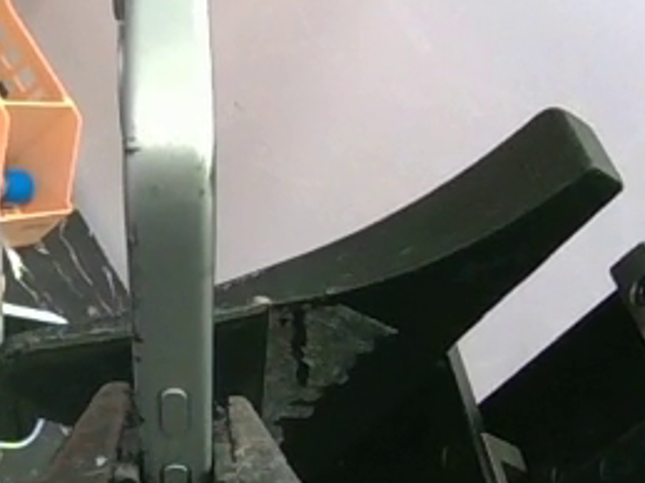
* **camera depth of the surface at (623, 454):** 0.179 m.
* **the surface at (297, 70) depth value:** 0.823 m.
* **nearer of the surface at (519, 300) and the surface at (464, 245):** The surface at (464, 245).
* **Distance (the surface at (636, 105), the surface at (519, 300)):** 0.150 m.
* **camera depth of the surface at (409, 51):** 0.789 m.
